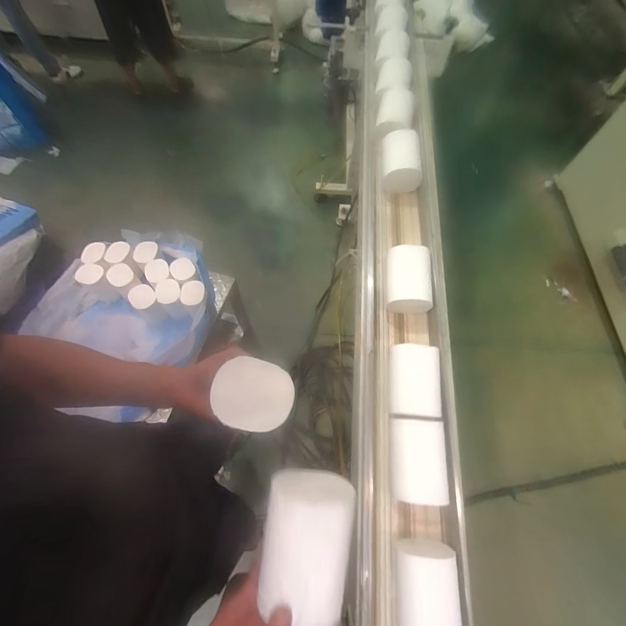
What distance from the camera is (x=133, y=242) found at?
3.836 ft

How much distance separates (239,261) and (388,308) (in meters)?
1.76

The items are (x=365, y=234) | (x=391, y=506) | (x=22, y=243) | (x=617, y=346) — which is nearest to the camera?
(x=391, y=506)

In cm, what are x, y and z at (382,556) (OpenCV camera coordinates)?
(11.9, 41.4, 52.7)

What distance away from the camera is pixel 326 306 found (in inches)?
72.13

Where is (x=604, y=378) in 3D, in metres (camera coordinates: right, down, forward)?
(1.572, 0.353, 1.673)

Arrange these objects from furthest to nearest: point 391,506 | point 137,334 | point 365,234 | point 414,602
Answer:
point 137,334, point 365,234, point 391,506, point 414,602

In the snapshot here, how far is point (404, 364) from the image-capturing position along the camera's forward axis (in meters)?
0.61

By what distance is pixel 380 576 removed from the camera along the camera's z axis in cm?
51.2

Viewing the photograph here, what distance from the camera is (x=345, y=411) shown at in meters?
1.55

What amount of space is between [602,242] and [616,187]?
0.33 meters

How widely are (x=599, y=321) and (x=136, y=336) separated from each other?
95.21 inches

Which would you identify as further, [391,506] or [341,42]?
[341,42]

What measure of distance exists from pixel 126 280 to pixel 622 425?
237.2 cm

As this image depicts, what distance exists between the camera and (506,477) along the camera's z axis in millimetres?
1395

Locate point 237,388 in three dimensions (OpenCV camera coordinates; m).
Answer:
(-0.089, 0.090, 0.368)

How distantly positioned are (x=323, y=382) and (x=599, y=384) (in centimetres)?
147.8

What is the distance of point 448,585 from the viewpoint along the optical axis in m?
0.46

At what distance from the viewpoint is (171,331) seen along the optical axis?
1.19 m

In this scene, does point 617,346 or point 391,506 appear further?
point 617,346

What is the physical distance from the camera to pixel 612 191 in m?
1.80

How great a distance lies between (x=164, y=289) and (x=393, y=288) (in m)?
0.82
